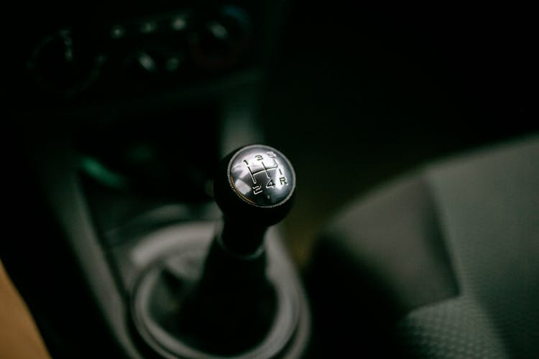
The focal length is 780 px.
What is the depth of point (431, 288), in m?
0.610
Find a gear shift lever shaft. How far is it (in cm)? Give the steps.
Pixel: (253, 194)
Endpoints: (237, 253), (266, 146)
Apparent size = √((266 − 237)² + (253 − 146)²) = 111 px
Physical size ≈ 6.8 cm
Distance = focal length × physical size / apparent size = 780 × 6.8 / 111 = 47.8 cm
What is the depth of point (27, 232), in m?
0.626
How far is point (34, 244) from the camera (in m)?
0.624
